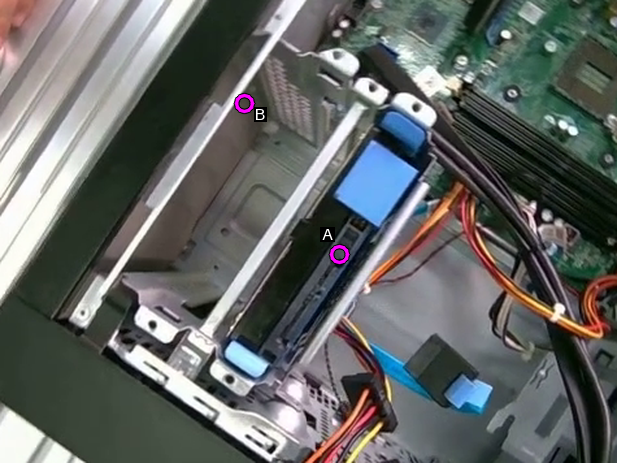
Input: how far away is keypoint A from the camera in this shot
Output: 197 mm
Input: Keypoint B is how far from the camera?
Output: 279 mm
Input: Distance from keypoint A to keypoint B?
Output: 121 mm
